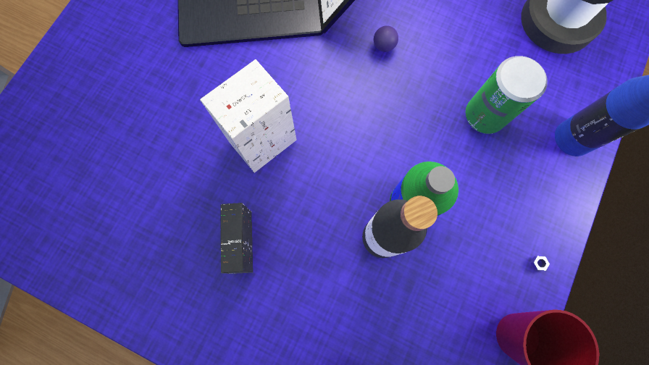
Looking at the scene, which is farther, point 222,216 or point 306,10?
point 306,10

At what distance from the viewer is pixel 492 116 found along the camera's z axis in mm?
558

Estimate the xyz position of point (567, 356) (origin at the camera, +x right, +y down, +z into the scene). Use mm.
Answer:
(300, 215, 485)

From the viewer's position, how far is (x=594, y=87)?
63.7cm

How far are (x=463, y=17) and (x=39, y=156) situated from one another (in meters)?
0.72

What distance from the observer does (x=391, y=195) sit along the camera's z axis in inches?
22.83

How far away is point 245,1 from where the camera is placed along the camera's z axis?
656 mm

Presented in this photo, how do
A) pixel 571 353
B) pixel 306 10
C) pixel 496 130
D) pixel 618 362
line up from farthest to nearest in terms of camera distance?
pixel 618 362 > pixel 306 10 > pixel 496 130 > pixel 571 353

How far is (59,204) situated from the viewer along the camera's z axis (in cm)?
58.8

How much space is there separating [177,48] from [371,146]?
1.176 ft

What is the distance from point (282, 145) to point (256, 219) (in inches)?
4.62

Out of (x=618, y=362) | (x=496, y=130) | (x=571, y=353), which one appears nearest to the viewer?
(x=571, y=353)

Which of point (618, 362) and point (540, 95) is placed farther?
point (618, 362)

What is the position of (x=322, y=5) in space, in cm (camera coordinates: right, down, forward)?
(-0.3, -28.9, 64.3)

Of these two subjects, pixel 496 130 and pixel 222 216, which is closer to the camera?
pixel 222 216

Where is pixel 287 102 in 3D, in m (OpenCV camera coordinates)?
(-0.044, -0.097, 0.477)

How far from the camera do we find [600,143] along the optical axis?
1.810 ft

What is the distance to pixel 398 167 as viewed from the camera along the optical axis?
0.60 meters

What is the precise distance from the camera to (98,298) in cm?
55.7

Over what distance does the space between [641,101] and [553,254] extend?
232 millimetres

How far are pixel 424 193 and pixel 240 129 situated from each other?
0.23 meters

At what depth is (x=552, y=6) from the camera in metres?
0.62

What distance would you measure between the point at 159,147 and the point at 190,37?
189 mm
